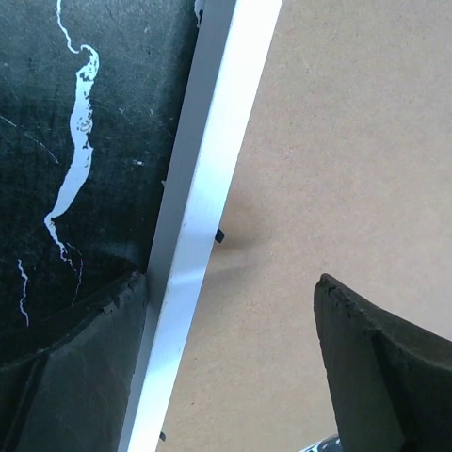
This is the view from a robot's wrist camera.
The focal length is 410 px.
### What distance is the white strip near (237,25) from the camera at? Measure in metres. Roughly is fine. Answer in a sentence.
The white strip near (237,25) sits about 0.11 m away.

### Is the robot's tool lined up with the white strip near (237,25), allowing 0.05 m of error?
No

